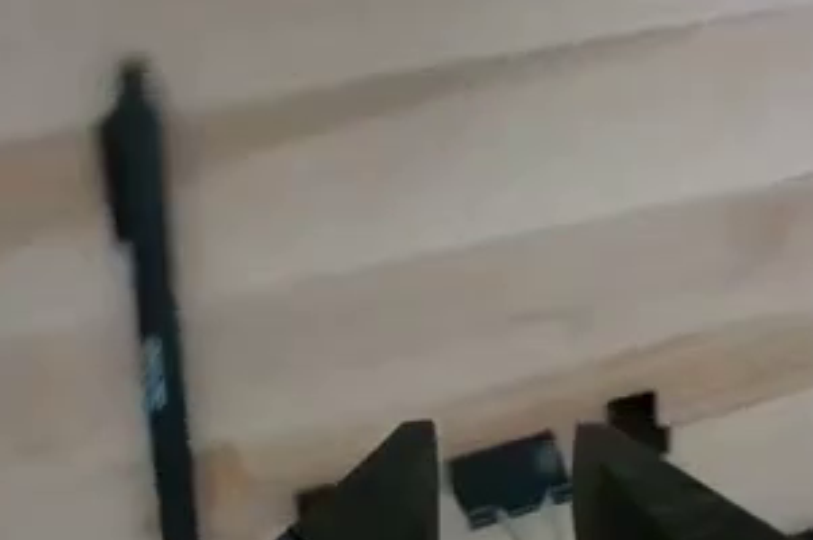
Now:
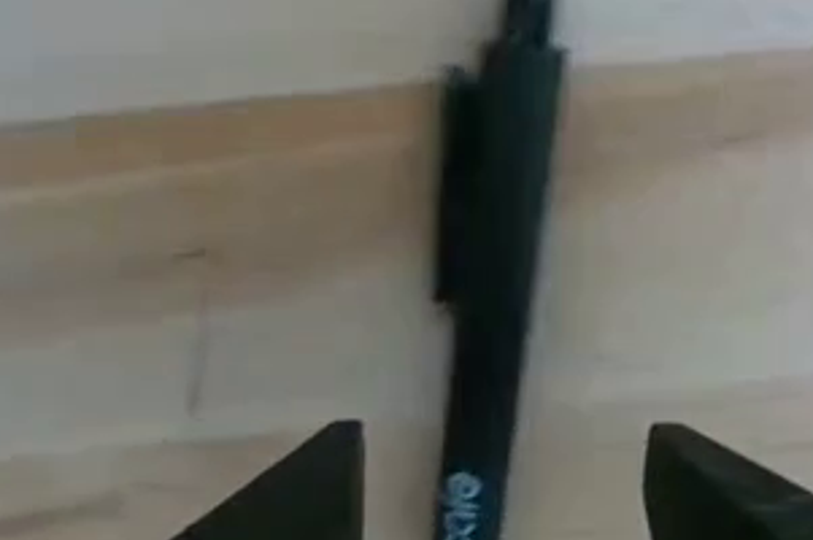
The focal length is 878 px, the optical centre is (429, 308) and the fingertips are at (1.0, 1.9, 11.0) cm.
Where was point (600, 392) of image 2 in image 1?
[232, 287]
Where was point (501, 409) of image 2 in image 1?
[163, 301]
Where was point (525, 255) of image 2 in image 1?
[161, 214]
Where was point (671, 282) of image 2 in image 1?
[258, 220]
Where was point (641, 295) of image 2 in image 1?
[242, 229]
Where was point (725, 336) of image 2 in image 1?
[301, 247]
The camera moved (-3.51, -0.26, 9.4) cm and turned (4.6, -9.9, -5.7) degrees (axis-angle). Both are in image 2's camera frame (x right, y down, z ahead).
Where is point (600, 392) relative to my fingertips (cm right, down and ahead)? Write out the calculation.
Match in image 1: (232, 287)
Lens distortion: small
Without the rotation = (232, 287) rotated by (-4.6, 9.9, 5.7) degrees = (386, 346)
Disparity in x = 386 - 600 = -214 px
Pixels from centre = 386 - 429 = -43 px
Depth = (focal length * move right - pixels from centre * move ahead) / disparity = (878 * (-3.51) - (-43) * 9.4) / (-214) = (-3081.78 - (-404.2)) / (-214) = -2677.58 / (-214) = 12.5 cm
Right of the camera = (x - centre x) * depth / focal length = (600 - 429) * 12.5 / 878 = 2.4 cm
Down from the camera = (y - centre y) * depth / focal length = (392 - 308) * 12.5 / 878 = 1.2 cm
Offset = (right, down, depth) - fingertips = (2.4, 1.2, 12.5) - (1.0, 1.9, 11.0) = (1.4, -0.7, 1.5) cm
Would the fingertips close on that exact spot? no
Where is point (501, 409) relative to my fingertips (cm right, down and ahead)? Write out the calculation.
Match in image 1: (163, 301)
Lens distortion: small
Without the rotation = (163, 301) rotated by (-4.6, 9.9, 5.7) degrees = (320, 353)
Disparity in x = 320 - 501 = -181 px
Pixels from centre = 320 - 429 = -109 px
Depth = (focal length * move right - pixels from centre * move ahead) / disparity = (878 * (-3.51) - (-109) * 9.4) / (-181) = (-3081.78 - (-1024.6)) / (-181) = -2057.18 / (-181) = 11.4 cm
Right of the camera = (x - centre x) * depth / focal length = (501 - 429) * 11.4 / 878 = 0.9 cm
Down from the camera = (y - centre y) * depth / focal length = (409 - 308) * 11.4 / 878 = 1.3 cm
Offset = (right, down, depth) - fingertips = (0.9, 1.3, 11.4) - (1.0, 1.9, 11.0) = (-0.1, -0.6, 0.4) cm
Would the fingertips close on that exact spot? maybe
